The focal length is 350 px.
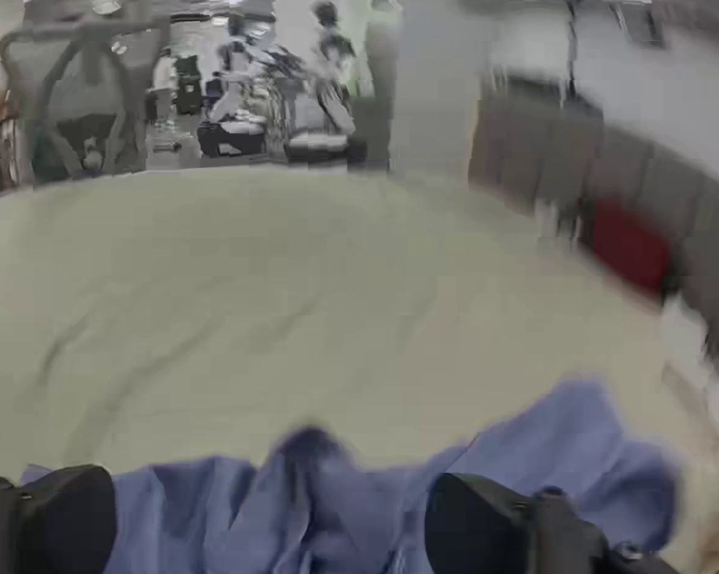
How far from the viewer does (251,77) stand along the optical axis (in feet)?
9.841

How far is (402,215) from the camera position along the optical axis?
0.715 metres

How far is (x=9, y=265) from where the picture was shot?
1.010 ft

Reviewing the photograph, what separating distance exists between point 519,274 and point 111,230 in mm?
678

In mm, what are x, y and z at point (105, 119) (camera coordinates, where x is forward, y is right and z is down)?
(782, -723, -538)

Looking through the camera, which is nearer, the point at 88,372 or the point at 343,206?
the point at 88,372

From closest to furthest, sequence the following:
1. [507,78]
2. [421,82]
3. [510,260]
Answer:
[510,260]
[421,82]
[507,78]

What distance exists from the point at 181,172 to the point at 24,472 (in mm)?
818

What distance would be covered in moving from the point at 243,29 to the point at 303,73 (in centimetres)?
118.7

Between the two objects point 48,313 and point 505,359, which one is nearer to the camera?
point 48,313

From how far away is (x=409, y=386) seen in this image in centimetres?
29.7

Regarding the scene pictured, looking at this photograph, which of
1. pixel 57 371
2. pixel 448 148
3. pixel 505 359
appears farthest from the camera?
pixel 448 148

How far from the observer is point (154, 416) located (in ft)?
0.664

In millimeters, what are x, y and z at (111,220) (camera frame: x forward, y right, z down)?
(472, -403, -121)

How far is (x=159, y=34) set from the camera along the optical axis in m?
0.725

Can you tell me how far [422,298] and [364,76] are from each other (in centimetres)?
358.8

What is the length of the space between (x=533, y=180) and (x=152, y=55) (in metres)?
1.205

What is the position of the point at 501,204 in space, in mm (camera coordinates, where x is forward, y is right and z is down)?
(1027, 445, -254)

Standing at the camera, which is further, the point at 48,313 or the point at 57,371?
the point at 48,313

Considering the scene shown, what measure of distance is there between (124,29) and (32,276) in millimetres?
777

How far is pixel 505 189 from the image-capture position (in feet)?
3.680

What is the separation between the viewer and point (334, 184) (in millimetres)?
848

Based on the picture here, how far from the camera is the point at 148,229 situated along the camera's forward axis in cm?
46.2
